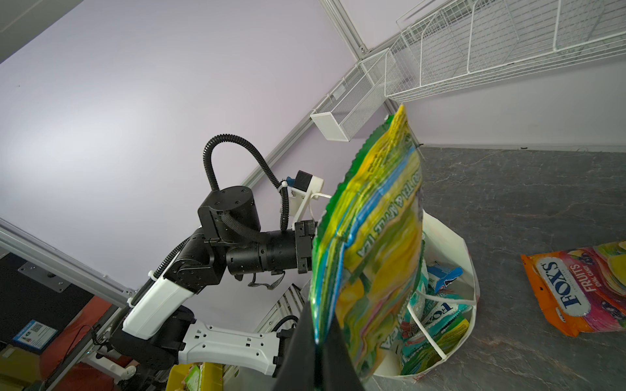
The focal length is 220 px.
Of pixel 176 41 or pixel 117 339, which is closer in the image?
pixel 117 339

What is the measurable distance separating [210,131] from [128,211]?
0.983 ft

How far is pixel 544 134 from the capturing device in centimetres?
54.8

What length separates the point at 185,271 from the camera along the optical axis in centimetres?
31.0

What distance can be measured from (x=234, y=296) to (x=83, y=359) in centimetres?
47.5

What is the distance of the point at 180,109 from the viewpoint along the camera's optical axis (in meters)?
0.61

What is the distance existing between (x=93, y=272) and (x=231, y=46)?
27.33 inches

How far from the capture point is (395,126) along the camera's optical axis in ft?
0.34

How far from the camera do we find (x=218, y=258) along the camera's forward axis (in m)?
0.32

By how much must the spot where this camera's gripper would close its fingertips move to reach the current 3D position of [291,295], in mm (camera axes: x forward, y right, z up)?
(709, -90, -318)

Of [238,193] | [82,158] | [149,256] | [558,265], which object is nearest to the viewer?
[238,193]

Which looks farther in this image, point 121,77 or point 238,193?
point 121,77

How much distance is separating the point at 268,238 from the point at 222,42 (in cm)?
58.0

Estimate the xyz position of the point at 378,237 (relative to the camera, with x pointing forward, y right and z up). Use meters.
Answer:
(0.090, 0.025, -0.019)

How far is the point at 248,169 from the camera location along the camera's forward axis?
70.5 centimetres

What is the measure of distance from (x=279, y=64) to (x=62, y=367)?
1062mm

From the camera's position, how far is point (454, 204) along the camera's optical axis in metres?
0.61

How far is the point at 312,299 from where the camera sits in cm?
7.7

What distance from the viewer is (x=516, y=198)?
50.8cm

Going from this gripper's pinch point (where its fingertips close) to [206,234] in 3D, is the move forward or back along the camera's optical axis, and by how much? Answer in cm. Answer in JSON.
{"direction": "forward", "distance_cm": 20.6}

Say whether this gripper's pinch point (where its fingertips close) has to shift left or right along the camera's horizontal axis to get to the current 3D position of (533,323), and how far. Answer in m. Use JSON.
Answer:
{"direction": "right", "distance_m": 0.359}

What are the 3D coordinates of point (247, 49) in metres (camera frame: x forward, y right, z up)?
(0.649, -0.203, 0.383)

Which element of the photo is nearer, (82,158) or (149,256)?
(82,158)

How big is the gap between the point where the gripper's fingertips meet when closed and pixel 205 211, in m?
0.24

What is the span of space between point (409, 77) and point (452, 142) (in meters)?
0.27

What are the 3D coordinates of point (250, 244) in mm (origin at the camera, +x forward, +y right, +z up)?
(315, -95, -75)

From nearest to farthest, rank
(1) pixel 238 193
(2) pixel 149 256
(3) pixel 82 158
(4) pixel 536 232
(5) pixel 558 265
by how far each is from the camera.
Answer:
(1) pixel 238 193, (5) pixel 558 265, (4) pixel 536 232, (3) pixel 82 158, (2) pixel 149 256
